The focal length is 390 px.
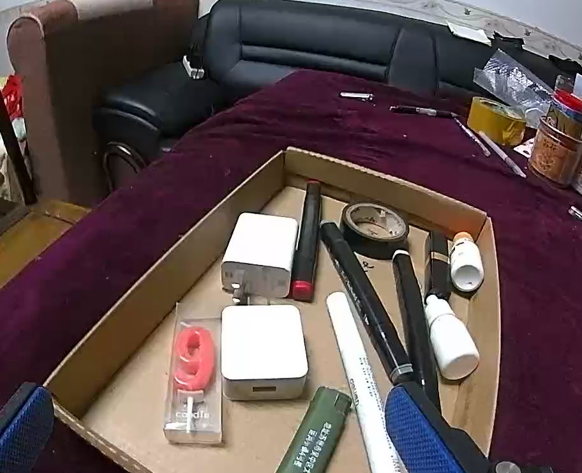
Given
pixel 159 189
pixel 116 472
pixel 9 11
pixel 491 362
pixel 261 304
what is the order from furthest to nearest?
pixel 9 11, pixel 159 189, pixel 261 304, pixel 491 362, pixel 116 472

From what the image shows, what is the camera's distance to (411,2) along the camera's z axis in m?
1.406

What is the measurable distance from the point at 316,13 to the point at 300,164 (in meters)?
1.321

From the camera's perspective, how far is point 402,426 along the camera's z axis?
9.9 centimetres

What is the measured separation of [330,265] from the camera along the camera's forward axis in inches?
11.22

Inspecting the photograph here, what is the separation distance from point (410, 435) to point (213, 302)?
0.575ft

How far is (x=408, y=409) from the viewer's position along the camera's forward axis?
0.098 m

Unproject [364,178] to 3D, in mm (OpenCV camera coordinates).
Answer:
(65, -51, 342)

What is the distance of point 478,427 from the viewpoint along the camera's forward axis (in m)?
0.167

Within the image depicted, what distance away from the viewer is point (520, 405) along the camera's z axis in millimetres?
208

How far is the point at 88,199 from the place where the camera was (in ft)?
4.307

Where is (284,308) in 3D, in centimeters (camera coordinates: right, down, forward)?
(-0.3, 4.0, 21.8)

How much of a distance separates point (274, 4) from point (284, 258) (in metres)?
1.528

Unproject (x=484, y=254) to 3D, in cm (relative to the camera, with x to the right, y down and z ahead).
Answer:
(15.6, 1.1, 28.7)

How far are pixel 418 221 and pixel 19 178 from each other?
0.815m

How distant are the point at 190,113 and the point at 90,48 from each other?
0.426 m

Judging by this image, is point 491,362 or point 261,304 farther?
point 261,304

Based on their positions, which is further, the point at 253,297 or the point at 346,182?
the point at 346,182

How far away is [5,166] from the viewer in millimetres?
1177

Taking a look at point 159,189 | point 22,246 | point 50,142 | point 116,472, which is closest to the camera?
point 116,472

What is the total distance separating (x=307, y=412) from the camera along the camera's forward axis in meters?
0.184

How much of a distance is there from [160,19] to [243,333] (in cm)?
156.5
